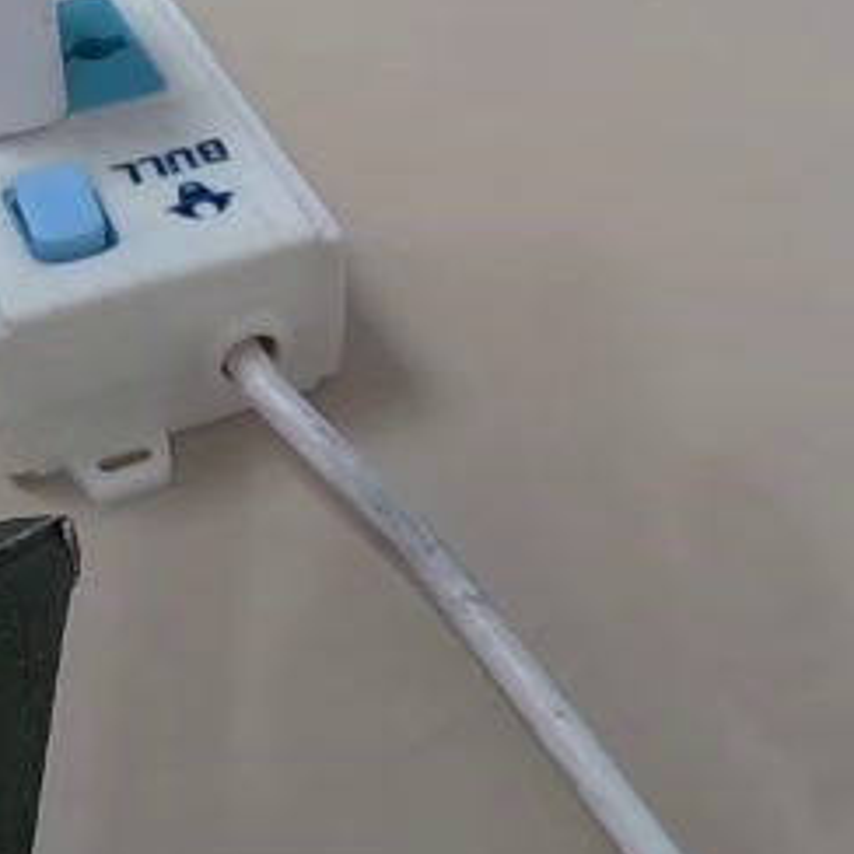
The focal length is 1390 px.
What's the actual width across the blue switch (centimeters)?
Around 1.3cm
